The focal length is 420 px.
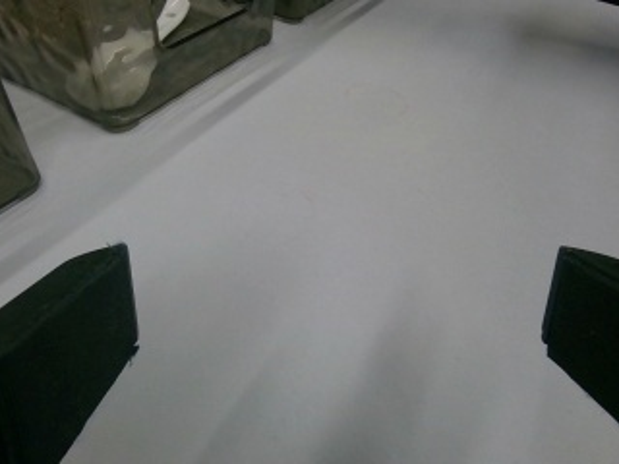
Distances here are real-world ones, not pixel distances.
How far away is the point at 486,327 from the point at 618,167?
0.165m

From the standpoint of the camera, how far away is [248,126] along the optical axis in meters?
0.234

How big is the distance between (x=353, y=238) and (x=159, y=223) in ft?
0.279

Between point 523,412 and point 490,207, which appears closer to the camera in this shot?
point 523,412

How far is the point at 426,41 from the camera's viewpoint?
0.340 meters

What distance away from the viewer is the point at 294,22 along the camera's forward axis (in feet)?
1.082

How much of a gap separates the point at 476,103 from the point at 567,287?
23.4cm

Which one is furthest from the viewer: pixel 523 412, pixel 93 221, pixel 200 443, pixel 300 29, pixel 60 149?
pixel 300 29

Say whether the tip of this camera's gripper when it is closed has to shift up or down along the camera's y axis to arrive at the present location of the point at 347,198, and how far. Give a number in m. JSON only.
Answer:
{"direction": "up", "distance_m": 0.024}

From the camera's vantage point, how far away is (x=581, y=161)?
0.256m

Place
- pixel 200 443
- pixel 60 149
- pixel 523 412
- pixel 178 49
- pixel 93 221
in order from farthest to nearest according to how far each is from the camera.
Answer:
pixel 178 49 > pixel 60 149 > pixel 93 221 > pixel 523 412 > pixel 200 443

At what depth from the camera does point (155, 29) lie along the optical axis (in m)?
0.202

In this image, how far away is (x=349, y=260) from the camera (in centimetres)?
18.2

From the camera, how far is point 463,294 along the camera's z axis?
178 millimetres

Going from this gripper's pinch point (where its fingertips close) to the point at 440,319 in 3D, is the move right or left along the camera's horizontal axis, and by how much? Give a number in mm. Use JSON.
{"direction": "right", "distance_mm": 45}

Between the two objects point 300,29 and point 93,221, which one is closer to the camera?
point 93,221

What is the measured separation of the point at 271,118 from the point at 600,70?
0.287 metres

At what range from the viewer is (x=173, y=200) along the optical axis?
7.49 inches

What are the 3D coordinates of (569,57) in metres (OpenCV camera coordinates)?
(0.220, -0.148, 0.356)

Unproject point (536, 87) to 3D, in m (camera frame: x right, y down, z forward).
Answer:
(0.168, -0.106, 0.311)

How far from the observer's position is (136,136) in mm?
216

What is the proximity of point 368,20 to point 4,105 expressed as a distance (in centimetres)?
28.7

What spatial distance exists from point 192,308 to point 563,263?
0.398 ft

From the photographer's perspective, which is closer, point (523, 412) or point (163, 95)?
point (523, 412)

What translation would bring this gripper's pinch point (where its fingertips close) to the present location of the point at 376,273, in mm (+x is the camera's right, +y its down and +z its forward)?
(21, 10, 65)

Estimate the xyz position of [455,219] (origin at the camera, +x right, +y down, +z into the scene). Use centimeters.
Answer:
(7.2, -0.6, 20.8)

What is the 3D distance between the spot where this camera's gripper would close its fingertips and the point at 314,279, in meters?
0.060
